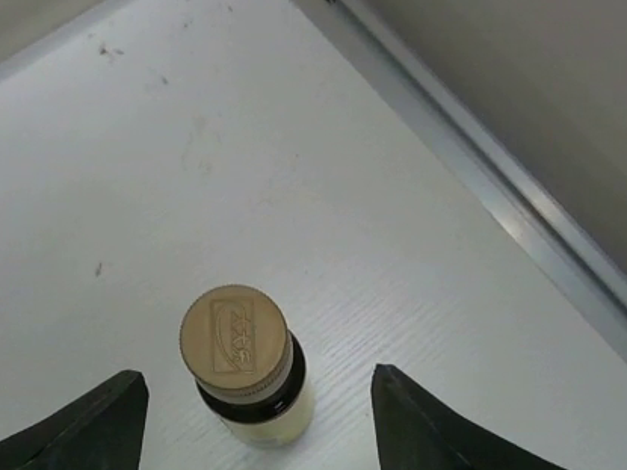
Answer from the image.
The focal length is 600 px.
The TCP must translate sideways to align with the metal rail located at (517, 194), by 144 millimeters right.
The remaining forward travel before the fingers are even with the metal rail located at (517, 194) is 185 millimeters.
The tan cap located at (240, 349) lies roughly 9 millimeters from the fingertips.
